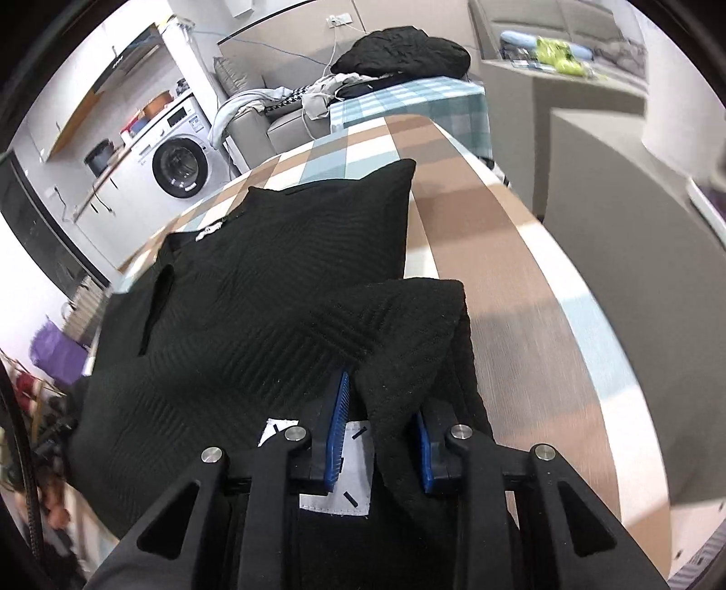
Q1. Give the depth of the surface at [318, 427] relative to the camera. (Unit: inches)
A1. Roughly 3.3 in from the viewpoint.

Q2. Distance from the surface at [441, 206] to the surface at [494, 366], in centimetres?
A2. About 13.6 cm.

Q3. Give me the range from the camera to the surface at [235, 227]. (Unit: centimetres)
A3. 28.3 cm from the camera.

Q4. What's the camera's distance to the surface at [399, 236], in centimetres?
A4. 18.3 cm from the camera.

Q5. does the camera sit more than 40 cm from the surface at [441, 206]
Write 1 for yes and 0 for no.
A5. 0

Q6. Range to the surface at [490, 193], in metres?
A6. It's roughly 0.197 m from the lens.

